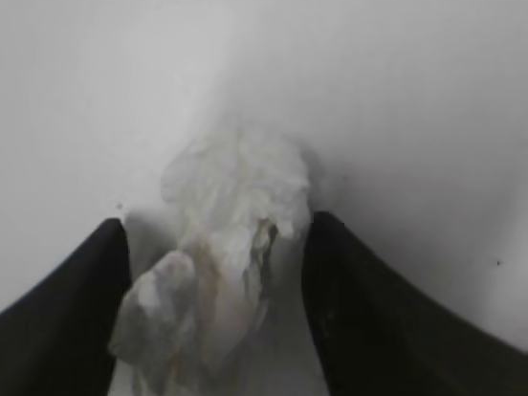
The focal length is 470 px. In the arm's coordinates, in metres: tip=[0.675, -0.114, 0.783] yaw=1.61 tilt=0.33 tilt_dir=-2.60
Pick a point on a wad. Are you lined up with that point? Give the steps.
Wad: at (235, 187)
Spot straight below the gripper: (219, 258)
Offset right in the picture ~ 0.005 m
Offset up in the picture ~ 0.021 m
Picture right, in the arm's axes = (cos(yaw), sin(yaw)) = (cos(1.61), sin(1.61)) = (-0.039, 0.999)
Picture up, in the arm's axes = (-sin(yaw), cos(yaw)) = (-0.999, -0.039)
Move = offset right * picture right + offset up * picture up = 0.005 * (-0.039, 0.999) + 0.021 * (-0.999, -0.039) = (-0.021, 0.004) m
Goal = tip + move = (0.675, -0.114) + (-0.021, 0.004) = (0.654, -0.110) m
Distance to move = sqrt((-0.021)**2 + 0.004**2) = 0.021 m
Lined up (within 0.02 m)? 0.021 >= 0.02, so no
